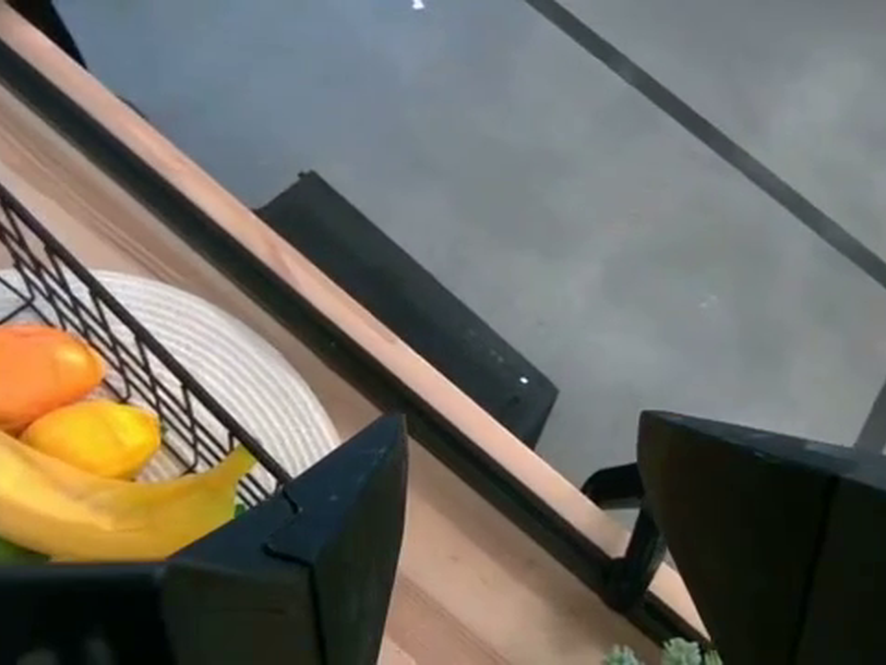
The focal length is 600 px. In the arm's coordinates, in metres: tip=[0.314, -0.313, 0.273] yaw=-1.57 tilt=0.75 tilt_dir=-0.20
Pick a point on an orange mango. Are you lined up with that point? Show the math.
Orange mango: pixel (4, 375)
Spot straight below the gripper: (404, 528)
Gap right in the picture ≈ -0.211 m
Gap up in the picture ≈ 0.066 m
Picture right, in the arm's axes = (cos(yaw), sin(yaw)) = (cos(-1.57), sin(-1.57)) = (0.001, -1.000)
Picture up, in the arm's axes = (-sin(yaw), cos(yaw)) = (1.000, 0.001)
Move = gap right * picture right + gap up * picture up = -0.211 * (0.001, -1.000) + 0.066 * (1.000, 0.001) = (0.066, 0.211) m
Target = tip + move = (0.314, -0.313) + (0.066, 0.211) = (0.380, -0.102) m
Length of the move = sqrt(0.066^2 + 0.211^2) = 0.221 m
Lined up (within 0.02 m)? 0.221 >= 0.02, so no
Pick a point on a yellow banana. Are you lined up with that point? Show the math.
Yellow banana: pixel (35, 484)
Spot straight below the gripper: (404, 528)
Gap right in the picture ≈ -0.175 m
Gap up in the picture ≈ 0.010 m
Picture right, in the arm's axes = (cos(yaw), sin(yaw)) = (cos(-1.57), sin(-1.57)) = (0.001, -1.000)
Picture up, in the arm's axes = (-sin(yaw), cos(yaw)) = (1.000, 0.001)
Move = gap right * picture right + gap up * picture up = -0.175 * (0.001, -1.000) + 0.010 * (1.000, 0.001) = (0.010, 0.175) m
Target = tip + move = (0.314, -0.313) + (0.010, 0.175) = (0.324, -0.138) m
Length of the move = sqrt(0.010^2 + 0.175^2) = 0.175 m
Lined up (within 0.02 m)? 0.175 >= 0.02, so no
